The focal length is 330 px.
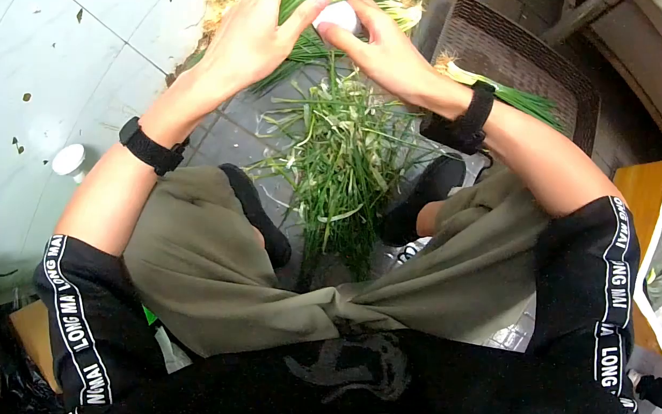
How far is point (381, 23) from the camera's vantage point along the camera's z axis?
0.273m

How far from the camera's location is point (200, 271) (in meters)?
0.344

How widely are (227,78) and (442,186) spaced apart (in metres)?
0.712

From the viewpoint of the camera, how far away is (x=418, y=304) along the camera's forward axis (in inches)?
16.76

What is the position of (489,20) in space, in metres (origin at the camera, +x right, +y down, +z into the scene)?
(0.478, -0.516, 0.759)

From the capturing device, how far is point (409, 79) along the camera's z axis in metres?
0.280

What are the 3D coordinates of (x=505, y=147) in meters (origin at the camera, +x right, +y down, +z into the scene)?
(0.167, -0.051, 0.278)

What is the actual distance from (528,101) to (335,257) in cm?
72.7

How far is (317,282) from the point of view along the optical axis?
83.4 centimetres

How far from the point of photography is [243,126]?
810 mm

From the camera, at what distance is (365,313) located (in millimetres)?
451

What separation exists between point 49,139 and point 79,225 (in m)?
0.433

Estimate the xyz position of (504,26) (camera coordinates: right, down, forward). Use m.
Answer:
(0.530, -0.505, 0.764)

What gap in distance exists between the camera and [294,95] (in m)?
0.803

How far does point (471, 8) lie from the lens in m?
0.739

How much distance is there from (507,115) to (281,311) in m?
0.339

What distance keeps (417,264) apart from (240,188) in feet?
1.743
